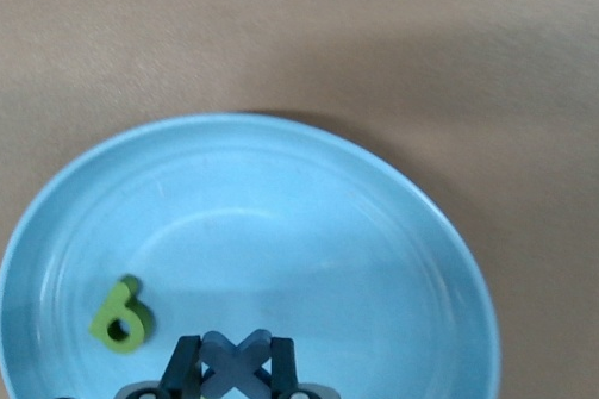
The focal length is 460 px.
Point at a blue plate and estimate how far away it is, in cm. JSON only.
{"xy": [253, 222], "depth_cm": 18.8}
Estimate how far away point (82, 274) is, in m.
0.201
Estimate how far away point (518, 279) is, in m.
0.189
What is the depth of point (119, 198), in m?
0.189
